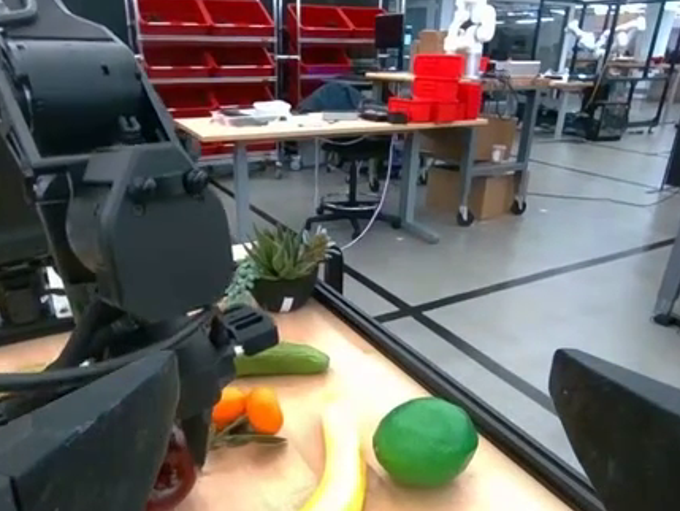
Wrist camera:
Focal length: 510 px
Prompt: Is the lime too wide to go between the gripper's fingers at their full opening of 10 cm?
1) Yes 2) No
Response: 2

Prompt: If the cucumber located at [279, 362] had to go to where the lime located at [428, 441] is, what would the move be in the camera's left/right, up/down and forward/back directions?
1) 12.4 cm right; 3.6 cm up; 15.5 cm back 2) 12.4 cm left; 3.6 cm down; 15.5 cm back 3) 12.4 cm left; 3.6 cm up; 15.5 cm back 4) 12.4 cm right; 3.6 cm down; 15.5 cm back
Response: 4

